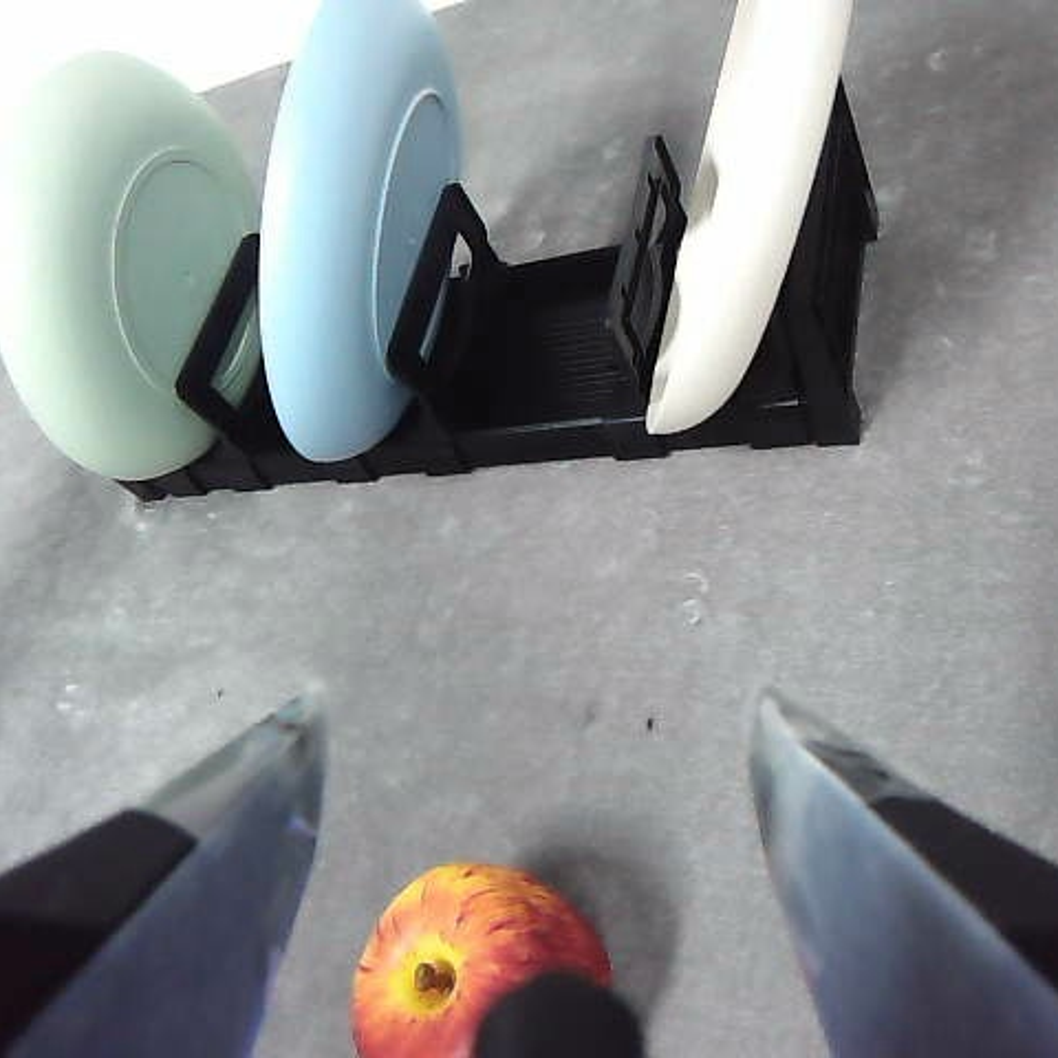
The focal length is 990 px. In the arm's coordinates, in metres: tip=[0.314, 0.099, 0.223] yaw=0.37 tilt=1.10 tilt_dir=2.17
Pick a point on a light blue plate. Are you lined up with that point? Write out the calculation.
Light blue plate: pixel (364, 153)
Spot straight below the gripper: (832, 1043)
Error right in the image ~ -0.083 m
Error up in the image ~ 0.251 m
Image right, in the arm's axes = (cos(yaw), sin(yaw)) = (cos(0.37), sin(0.37)) = (0.932, 0.362)
Image up, in the arm's axes = (-sin(yaw), cos(yaw)) = (-0.362, 0.932)
Move = error right * image right + error up * image up = -0.083 * (0.932, 0.362) + 0.251 * (-0.362, 0.932) = (-0.168, 0.204) m
Target = tip + move = (0.314, 0.099) + (-0.168, 0.204) = (0.146, 0.303) m
Length of the move = sqrt((-0.168)**2 + 0.204**2) = 0.264 m
Lined up (within 0.02 m)? 0.264 >= 0.02, so no
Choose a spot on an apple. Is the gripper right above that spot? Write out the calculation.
Apple: pixel (472, 931)
Spot straight below the gripper: (832, 1043)
Error right in the image ~ -0.083 m
Error up in the image ~ 0.022 m
Image right, in the arm's axes = (cos(yaw), sin(yaw)) = (cos(0.37), sin(0.37)) = (0.932, 0.362)
Image up, in the arm's axes = (-sin(yaw), cos(yaw)) = (-0.362, 0.932)
Move = error right * image right + error up * image up = -0.083 * (0.932, 0.362) + 0.022 * (-0.362, 0.932) = (-0.085, -0.010) m
Target = tip + move = (0.314, 0.099) + (-0.085, -0.010) = (0.229, 0.089) m
Length of the move = sqrt((-0.085)**2 + (-0.010)**2) = 0.086 m
Lined up (within 0.02 m)? 0.086 >= 0.02, so no
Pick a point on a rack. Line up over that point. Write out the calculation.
Rack: pixel (536, 373)
Spot straight below the gripper: (832, 1043)
Error right in the image ~ -0.082 m
Error up in the image ~ 0.287 m
Image right, in the arm's axes = (cos(yaw), sin(yaw)) = (cos(0.37), sin(0.37)) = (0.932, 0.362)
Image up, in the arm's axes = (-sin(yaw), cos(yaw)) = (-0.362, 0.932)
Move = error right * image right + error up * image up = -0.082 * (0.932, 0.362) + 0.287 * (-0.362, 0.932) = (-0.180, 0.238) m
Target = tip + move = (0.314, 0.099) + (-0.180, 0.238) = (0.134, 0.337) m
Length of the move = sqrt((-0.180)**2 + 0.238**2) = 0.298 m
Lined up already (within 0.02 m)? 0.298 >= 0.02, so no
